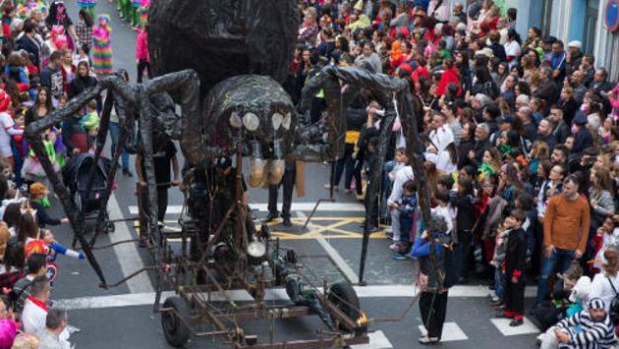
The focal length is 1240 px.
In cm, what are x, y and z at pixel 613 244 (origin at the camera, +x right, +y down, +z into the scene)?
(301, 69, 1247)

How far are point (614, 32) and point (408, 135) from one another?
1035 cm

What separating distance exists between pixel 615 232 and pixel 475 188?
6.65 ft

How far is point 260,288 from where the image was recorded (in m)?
11.3

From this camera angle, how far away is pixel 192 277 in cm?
1221

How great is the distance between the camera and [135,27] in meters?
30.9

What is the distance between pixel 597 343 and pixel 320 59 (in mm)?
9555

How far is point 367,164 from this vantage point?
53.7 feet

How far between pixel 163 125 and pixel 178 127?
14cm

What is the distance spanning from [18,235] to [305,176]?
25.3ft

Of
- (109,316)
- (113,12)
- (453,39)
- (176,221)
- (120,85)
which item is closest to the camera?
(120,85)

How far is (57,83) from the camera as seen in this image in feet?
61.4

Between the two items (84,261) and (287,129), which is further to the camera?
(84,261)

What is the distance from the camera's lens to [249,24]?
11945 millimetres

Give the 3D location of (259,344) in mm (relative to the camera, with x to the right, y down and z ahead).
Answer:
(-444, 1520, 11158)

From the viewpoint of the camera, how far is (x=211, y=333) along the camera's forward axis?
428 inches

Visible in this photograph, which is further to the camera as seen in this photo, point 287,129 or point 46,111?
point 46,111

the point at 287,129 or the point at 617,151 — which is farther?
the point at 617,151

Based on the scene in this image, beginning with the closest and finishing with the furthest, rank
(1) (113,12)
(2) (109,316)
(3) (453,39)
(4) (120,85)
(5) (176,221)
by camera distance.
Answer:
(4) (120,85)
(2) (109,316)
(5) (176,221)
(3) (453,39)
(1) (113,12)

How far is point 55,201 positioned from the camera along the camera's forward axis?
55.6ft

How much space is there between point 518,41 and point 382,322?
9553 millimetres

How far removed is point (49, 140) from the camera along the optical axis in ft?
51.2

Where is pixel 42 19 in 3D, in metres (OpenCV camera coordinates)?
(-4.95, -2.88, 22.90)
